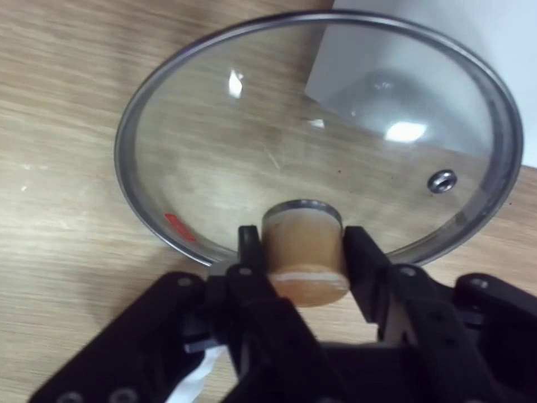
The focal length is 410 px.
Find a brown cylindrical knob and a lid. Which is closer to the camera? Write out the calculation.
Brown cylindrical knob: pixel (304, 221), depth ≈ 15.7 cm
Lid: pixel (335, 136), depth ≈ 21.9 cm
Comparison: 15.7 < 21.9
Closer to the camera: brown cylindrical knob
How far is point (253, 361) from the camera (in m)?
0.099
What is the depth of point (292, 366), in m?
0.079
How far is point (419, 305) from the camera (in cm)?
10.3
